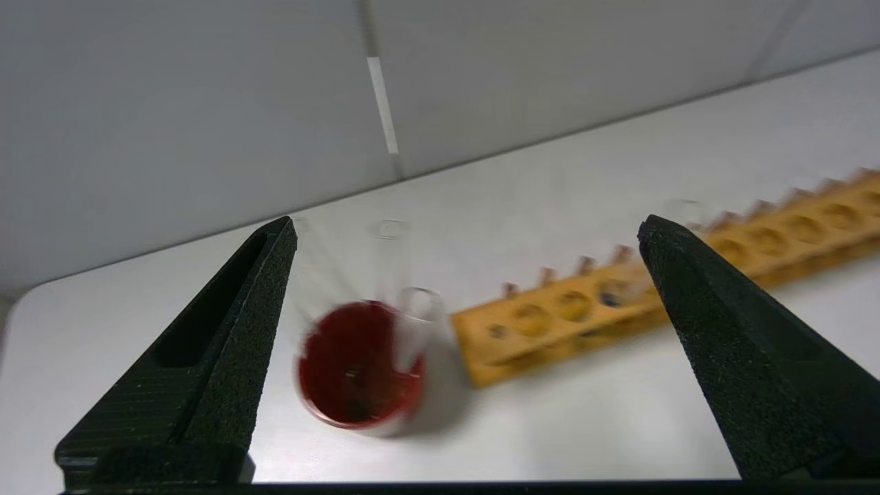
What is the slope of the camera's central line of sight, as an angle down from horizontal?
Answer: ~62°
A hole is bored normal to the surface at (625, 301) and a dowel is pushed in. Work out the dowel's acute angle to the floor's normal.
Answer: ~2°
